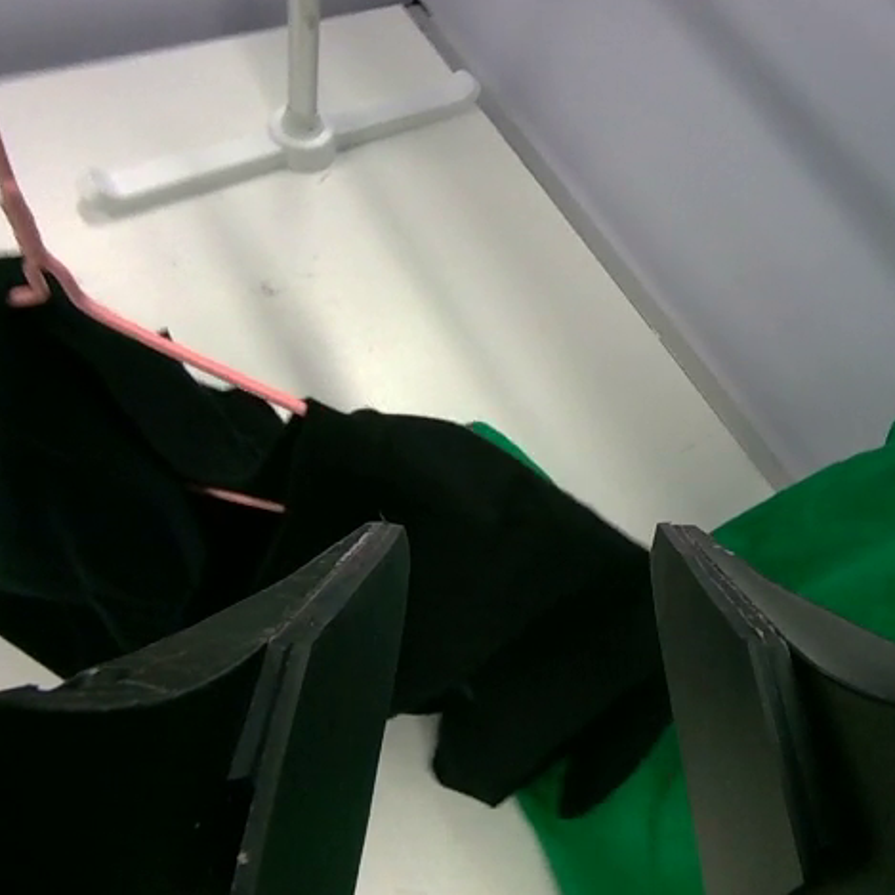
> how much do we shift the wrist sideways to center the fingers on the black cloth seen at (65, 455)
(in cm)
Left: 15.3 cm.
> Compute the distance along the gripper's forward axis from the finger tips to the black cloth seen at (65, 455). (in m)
Approximately 0.073 m.
